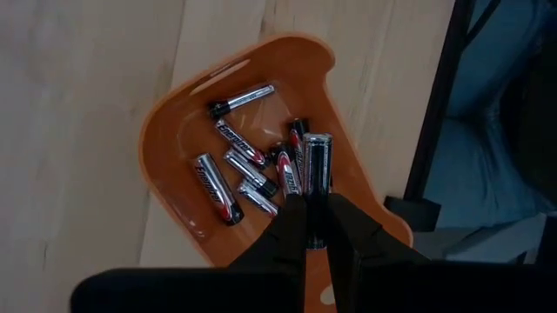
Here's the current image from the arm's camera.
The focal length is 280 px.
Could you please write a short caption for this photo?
A gripper reaches over an orange tray holding several loose batteries.
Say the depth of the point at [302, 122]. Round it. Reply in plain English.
It's roughly 18 centimetres from the lens.
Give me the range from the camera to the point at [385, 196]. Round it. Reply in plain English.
23 centimetres from the camera.
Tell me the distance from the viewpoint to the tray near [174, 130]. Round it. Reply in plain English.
The depth is 17 centimetres.
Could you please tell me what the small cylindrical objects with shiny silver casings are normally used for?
Powering small electronic devices
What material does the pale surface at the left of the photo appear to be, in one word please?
Wood
